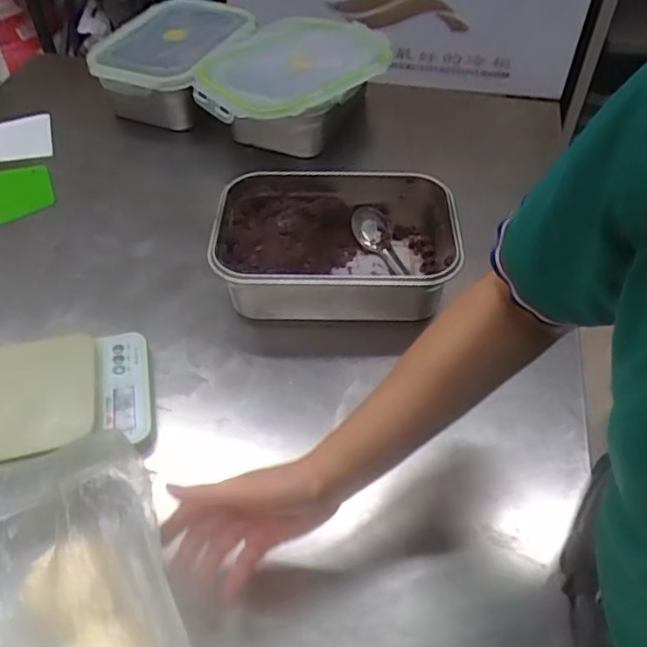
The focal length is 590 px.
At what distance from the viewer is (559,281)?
0.336 metres

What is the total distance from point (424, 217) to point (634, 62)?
1483 mm

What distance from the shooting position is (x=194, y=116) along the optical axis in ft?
3.219

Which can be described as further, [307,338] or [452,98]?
[452,98]

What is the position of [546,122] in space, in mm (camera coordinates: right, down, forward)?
(434, -392, 1156)

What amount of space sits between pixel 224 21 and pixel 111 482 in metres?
0.954

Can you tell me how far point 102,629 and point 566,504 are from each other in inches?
17.87

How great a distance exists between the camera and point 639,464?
27.1cm

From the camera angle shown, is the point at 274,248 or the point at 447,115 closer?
the point at 274,248

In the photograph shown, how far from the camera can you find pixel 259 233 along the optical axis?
74.0 centimetres

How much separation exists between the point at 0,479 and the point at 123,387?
0.601 ft

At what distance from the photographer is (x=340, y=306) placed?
0.678 metres

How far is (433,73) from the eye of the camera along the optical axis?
2.106 meters

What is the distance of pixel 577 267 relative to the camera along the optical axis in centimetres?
31.8

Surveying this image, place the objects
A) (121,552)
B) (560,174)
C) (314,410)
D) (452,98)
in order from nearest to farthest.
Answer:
(560,174)
(121,552)
(314,410)
(452,98)

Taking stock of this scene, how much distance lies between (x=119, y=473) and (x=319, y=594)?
19.9 cm

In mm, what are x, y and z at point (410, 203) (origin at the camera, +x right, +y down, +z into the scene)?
(114, -158, 779)

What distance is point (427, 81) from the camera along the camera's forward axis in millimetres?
2185

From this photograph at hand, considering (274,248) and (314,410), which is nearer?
(314,410)

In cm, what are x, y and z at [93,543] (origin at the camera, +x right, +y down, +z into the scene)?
(-16.3, 15.6, 42.1)

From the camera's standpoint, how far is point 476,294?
17.64 inches

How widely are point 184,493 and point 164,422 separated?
21.0 centimetres

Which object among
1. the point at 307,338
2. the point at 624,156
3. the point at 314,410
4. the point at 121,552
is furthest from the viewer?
the point at 307,338
